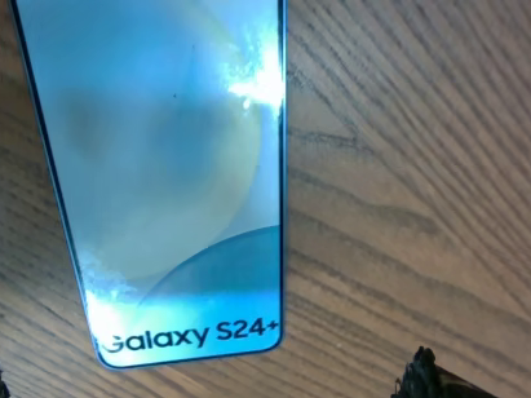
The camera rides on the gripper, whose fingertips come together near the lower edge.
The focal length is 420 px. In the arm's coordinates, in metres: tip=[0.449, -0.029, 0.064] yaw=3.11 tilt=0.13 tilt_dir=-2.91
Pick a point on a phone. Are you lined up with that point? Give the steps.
Phone: at (158, 71)
Spot straight below the gripper: (186, 260)
Offset right in the image: about -0.007 m
Offset up in the image: about 0.063 m
Image right, in the arm's axes = (cos(yaw), sin(yaw)) = (cos(3.11), sin(3.11)) = (-1.000, 0.032)
Image up, in the arm's axes = (-sin(yaw), cos(yaw)) = (-0.032, -1.000)
Move = offset right * image right + offset up * image up = -0.007 * (-1.000, 0.032) + 0.063 * (-0.032, -1.000) = (0.005, -0.063) m
Goal = tip + move = (0.449, -0.029) + (0.005, -0.063) = (0.454, -0.092) m
Distance to move = sqrt(0.005^2 + (-0.063)^2) = 0.063 m
Lined up (within 0.02 m)? 0.063 >= 0.02, so no
